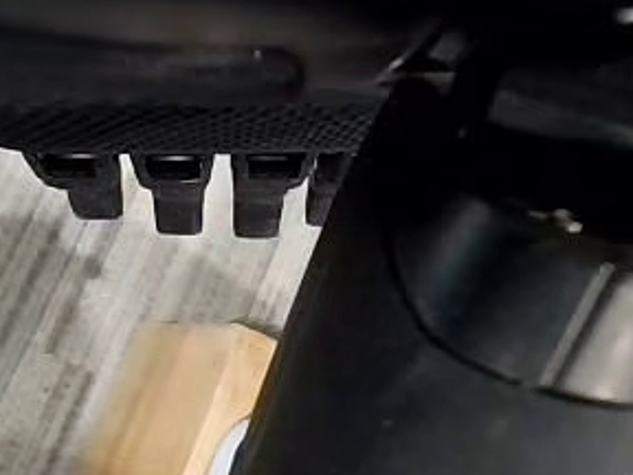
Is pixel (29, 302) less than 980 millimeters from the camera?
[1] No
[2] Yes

[2] Yes

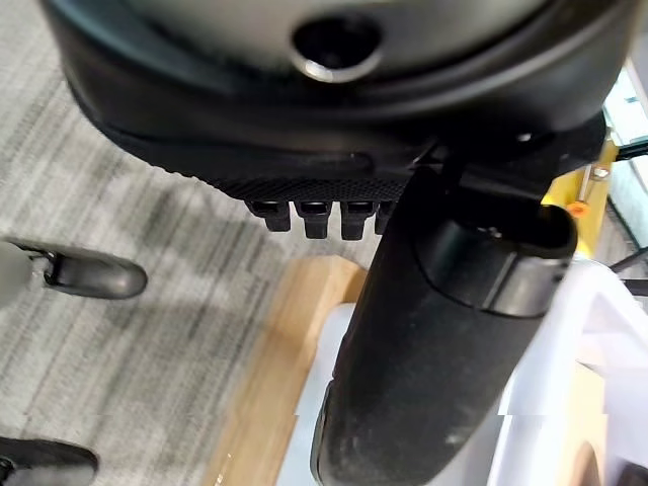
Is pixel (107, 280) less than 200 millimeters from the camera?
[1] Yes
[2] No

[2] No

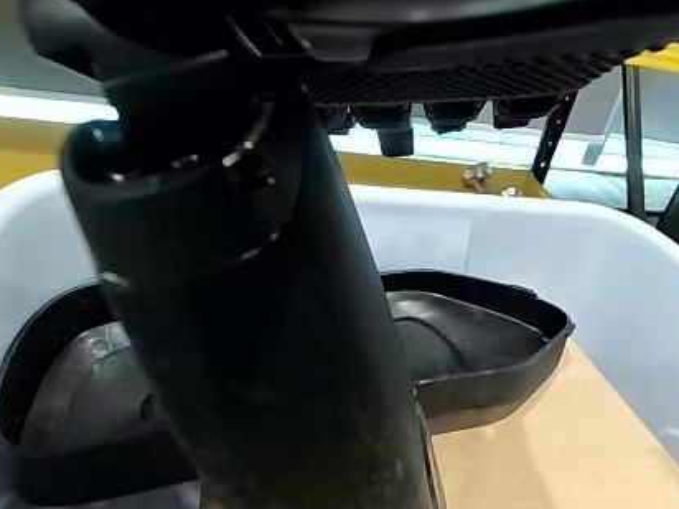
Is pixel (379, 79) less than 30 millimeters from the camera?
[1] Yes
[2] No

[2] No

